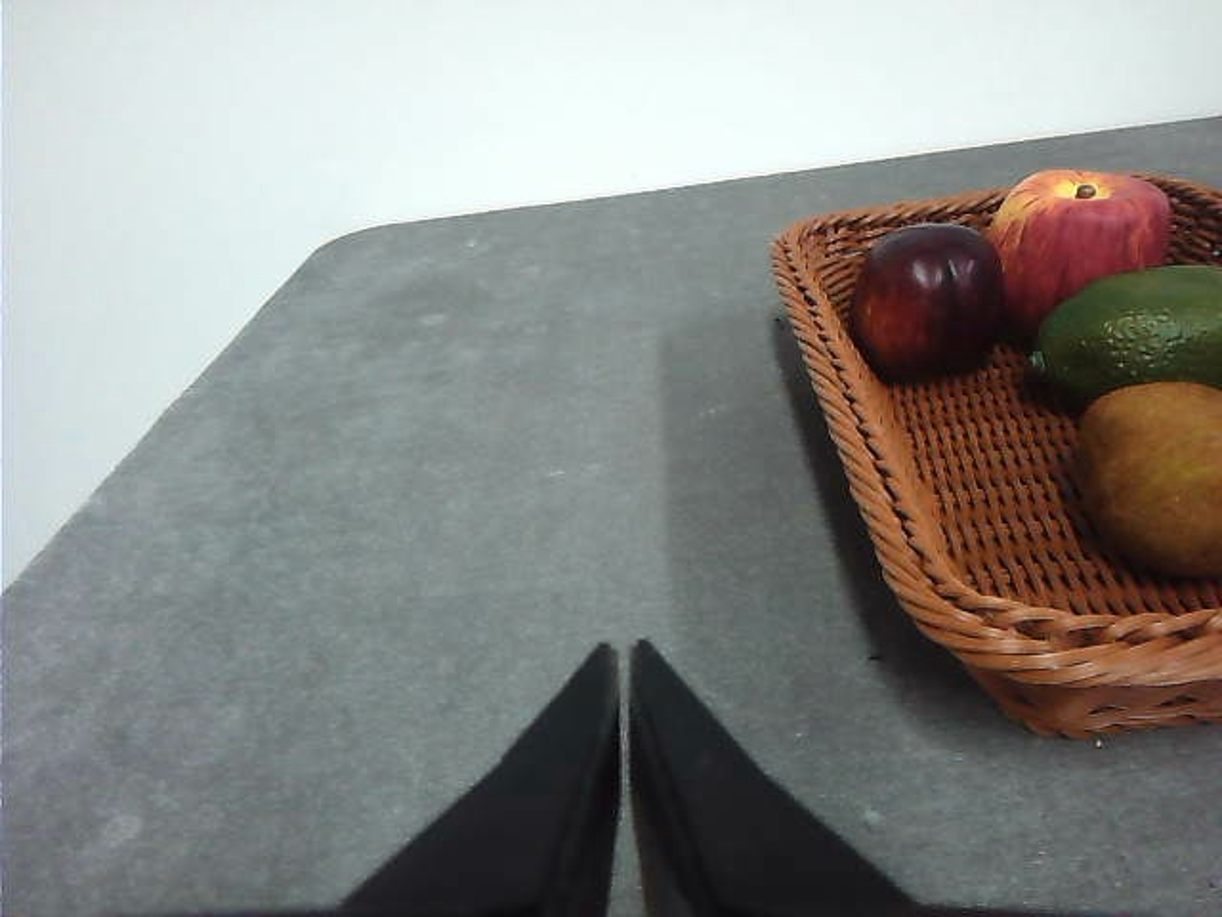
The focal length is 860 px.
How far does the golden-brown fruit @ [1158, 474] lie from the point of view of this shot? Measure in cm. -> I'd estimate 24.0 centimetres.
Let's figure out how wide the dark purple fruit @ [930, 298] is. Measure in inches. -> About 2.3 inches across.
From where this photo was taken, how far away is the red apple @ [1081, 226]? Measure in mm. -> I'd estimate 341 millimetres.
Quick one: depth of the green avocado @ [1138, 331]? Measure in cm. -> The depth is 30.6 centimetres.
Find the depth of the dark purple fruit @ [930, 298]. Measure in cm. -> Approximately 34.6 centimetres.
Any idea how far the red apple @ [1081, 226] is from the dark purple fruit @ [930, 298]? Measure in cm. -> I get 6.3 centimetres.
